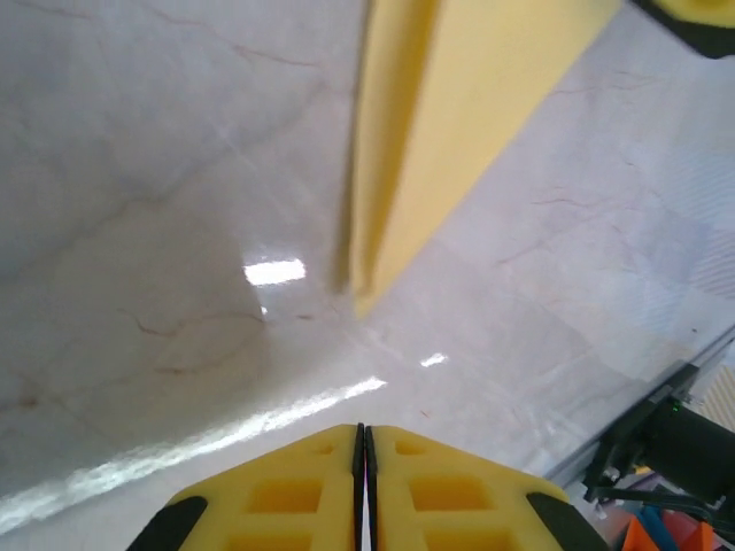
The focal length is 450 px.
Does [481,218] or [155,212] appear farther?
[481,218]

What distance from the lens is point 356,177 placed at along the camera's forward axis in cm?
9.1

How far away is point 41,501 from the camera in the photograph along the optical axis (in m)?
0.08

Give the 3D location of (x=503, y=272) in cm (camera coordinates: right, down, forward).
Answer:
(4.6, -0.1, 14.5)

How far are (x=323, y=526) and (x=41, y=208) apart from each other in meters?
0.06

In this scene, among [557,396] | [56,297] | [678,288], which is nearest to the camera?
[56,297]

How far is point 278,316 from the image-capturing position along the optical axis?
0.307 ft

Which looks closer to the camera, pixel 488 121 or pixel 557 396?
pixel 488 121

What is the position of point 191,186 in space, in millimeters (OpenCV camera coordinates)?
(-27, -14, 72)

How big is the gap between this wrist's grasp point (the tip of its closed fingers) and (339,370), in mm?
24

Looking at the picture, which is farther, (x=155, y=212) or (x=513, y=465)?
(x=513, y=465)

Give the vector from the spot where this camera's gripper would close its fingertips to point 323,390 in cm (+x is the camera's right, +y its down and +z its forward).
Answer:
(-1.0, -0.7, 2.0)

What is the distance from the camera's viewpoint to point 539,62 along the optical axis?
112 millimetres

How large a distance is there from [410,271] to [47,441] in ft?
0.27

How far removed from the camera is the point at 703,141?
21.6 cm

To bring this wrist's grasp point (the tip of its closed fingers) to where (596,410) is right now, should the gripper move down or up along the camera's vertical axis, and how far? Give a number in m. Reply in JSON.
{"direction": "down", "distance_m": 0.053}

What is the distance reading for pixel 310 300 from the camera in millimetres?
98

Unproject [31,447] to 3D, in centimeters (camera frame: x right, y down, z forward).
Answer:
(-5.3, 2.8, 7.2)

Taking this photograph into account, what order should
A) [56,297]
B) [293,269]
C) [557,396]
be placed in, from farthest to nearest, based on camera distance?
[557,396] → [293,269] → [56,297]

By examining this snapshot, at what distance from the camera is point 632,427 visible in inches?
13.82

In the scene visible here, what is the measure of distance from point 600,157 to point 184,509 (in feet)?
0.53

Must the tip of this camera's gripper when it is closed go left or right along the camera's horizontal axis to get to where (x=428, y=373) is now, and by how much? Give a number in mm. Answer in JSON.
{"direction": "right", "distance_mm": 20}

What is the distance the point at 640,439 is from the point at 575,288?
27.5 centimetres

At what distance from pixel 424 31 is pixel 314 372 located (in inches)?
3.03

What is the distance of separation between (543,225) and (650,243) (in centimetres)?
11.7

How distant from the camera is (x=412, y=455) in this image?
0.07 meters

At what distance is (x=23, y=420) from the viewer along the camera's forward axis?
0.07m
